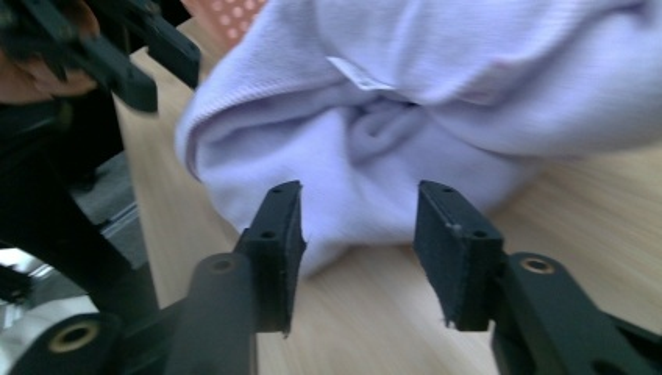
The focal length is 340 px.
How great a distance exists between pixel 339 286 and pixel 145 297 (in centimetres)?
24.0

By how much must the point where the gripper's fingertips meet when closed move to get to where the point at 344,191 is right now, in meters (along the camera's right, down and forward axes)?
(-0.002, -0.004, 0.050)

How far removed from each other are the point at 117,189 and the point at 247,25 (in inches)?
54.27

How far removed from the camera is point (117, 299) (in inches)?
12.49

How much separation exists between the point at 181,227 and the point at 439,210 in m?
0.198

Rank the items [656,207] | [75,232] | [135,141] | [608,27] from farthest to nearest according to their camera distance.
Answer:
[75,232] → [135,141] → [656,207] → [608,27]

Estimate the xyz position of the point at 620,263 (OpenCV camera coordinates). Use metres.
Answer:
(0.119, 0.031, 0.138)

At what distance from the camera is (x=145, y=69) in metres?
0.437

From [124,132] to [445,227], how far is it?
365mm

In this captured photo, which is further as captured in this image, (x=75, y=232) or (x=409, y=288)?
(x=75, y=232)

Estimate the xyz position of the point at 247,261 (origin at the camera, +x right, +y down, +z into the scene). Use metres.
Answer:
(-0.017, 0.015, 0.069)

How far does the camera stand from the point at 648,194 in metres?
0.151

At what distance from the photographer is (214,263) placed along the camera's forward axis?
0.226 ft

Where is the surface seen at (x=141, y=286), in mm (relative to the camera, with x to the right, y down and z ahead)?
(-189, 100, 338)

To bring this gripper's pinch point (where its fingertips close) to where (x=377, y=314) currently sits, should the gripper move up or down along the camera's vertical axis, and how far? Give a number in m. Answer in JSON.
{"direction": "down", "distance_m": 0.053}

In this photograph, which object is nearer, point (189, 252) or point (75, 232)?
point (189, 252)

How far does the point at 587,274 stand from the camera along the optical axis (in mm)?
140

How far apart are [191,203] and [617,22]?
0.245 m

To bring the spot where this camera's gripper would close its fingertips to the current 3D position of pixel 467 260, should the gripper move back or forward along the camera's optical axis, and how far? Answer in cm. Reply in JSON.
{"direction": "back", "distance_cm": 4.2}

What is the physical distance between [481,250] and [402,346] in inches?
3.70

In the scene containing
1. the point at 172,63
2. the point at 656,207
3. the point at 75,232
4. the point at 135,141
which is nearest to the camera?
the point at 656,207

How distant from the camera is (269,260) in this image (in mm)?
71

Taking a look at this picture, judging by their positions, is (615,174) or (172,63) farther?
(172,63)

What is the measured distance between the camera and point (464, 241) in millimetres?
71

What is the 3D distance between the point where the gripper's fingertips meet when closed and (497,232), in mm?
49

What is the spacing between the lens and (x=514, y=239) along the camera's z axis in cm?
15.8

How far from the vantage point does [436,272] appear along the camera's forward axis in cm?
8.5
